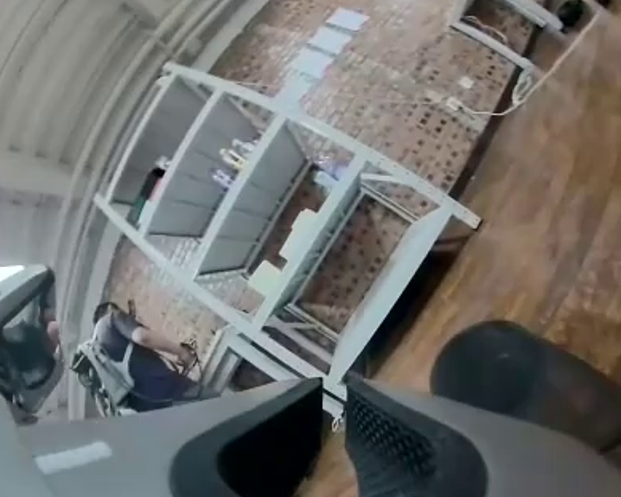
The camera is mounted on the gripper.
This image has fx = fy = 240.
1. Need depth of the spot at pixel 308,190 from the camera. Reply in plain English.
Depth: 1.60m.
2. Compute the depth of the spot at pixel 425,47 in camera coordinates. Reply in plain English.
I'd say 1.38m.
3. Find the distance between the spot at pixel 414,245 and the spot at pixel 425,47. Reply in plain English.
1.58m or so.
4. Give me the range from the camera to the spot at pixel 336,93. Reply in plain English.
I'd say 1.55m.
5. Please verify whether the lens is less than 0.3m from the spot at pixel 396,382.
nope
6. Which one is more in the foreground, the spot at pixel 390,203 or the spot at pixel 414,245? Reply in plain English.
That's the spot at pixel 414,245.
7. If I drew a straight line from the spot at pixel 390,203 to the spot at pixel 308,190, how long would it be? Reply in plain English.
Estimated: 0.54m.
